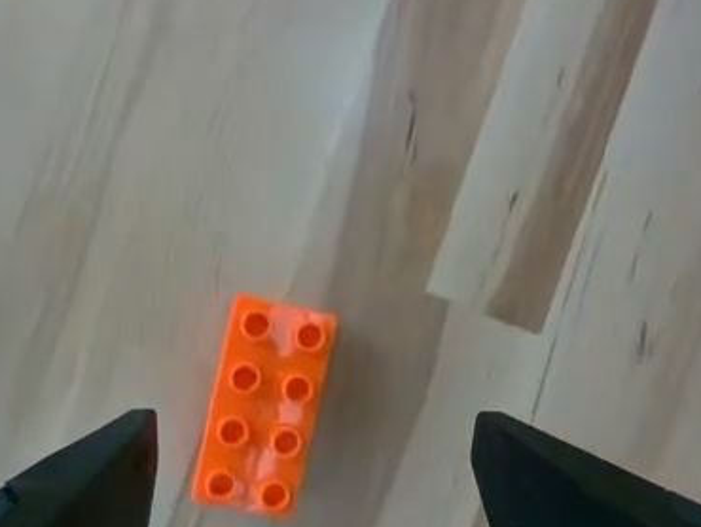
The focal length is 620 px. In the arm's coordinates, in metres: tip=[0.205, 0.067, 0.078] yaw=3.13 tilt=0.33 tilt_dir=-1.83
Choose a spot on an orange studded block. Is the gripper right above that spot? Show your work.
Orange studded block: pixel (266, 406)
Going straight down, the gripper lands at: (286, 393)
Offset right in the image ≈ -0.006 m
Offset up in the image ≈ -0.004 m
Image right, in the arm's axes = (cos(yaw), sin(yaw)) = (cos(3.13), sin(3.13)) = (-1.000, 0.012)
Image up, in the arm's axes = (-sin(yaw), cos(yaw)) = (-0.012, -1.000)
Move = offset right × image right + offset up × image up = -0.006 × (-1.000, 0.012) + (-0.004) × (-0.012, -1.000) = (0.006, 0.004) m
Target = tip + move = (0.205, 0.067) + (0.006, 0.004) = (0.211, 0.071) m
Length of the move = √(0.006² + 0.004²) = 0.007 m
Lined up (within 0.02 m)? 0.007 < 0.02, so yes
